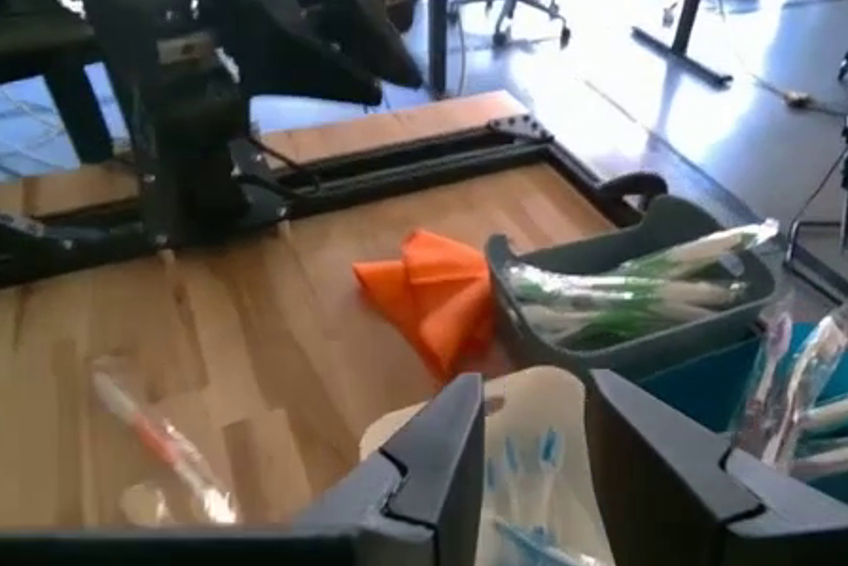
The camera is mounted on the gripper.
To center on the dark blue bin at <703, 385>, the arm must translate right.
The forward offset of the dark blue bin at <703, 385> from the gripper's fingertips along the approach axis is 28 centimeters.
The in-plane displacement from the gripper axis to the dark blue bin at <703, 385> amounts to 14 centimeters right and 16 centimeters down.
